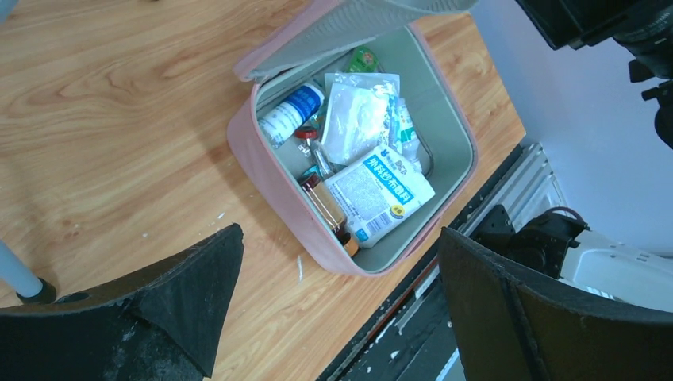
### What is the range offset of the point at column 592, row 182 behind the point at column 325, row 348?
295mm

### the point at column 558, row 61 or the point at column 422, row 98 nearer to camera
The point at column 422, row 98

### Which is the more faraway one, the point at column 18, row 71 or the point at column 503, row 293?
The point at column 18, row 71

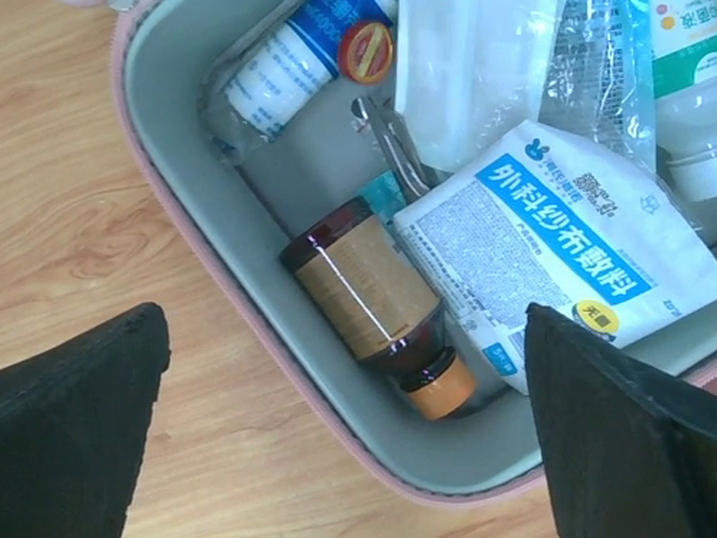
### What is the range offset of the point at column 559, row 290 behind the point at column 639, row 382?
146mm

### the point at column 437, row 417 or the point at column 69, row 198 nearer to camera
The point at column 437, row 417

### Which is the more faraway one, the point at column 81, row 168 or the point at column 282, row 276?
The point at column 81, row 168

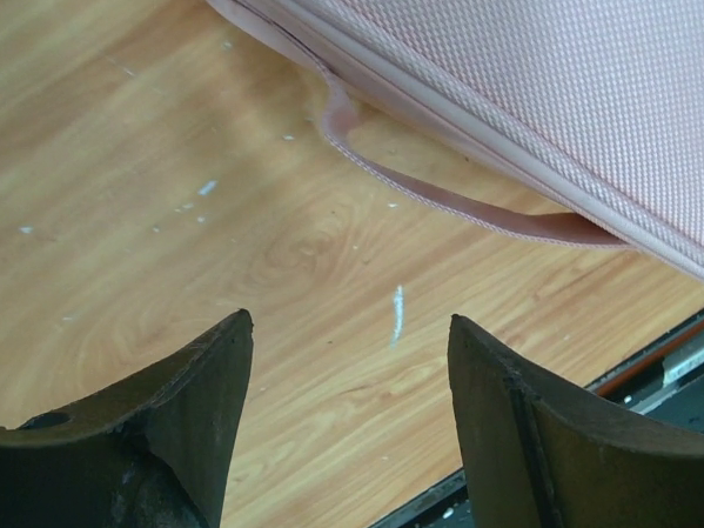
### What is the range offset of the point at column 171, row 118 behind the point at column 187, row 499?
102mm

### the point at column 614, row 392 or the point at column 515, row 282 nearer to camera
The point at column 515, row 282

